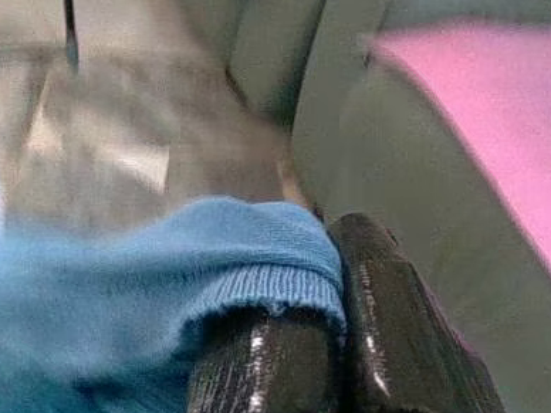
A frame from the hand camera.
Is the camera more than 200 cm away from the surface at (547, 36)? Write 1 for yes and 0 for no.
0

